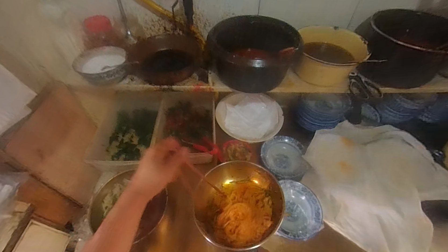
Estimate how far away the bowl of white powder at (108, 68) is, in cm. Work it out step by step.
Endpoints: (74, 71), (137, 62)
Physical size ≈ 18.2 cm
Apparent size = √((137 - 74)² + (71 - 62)²) = 64 px
Focal length ≈ 200 px
Depth = focal length · physical size / apparent size = 200 · 18.2 / 64 = 56.9 cm
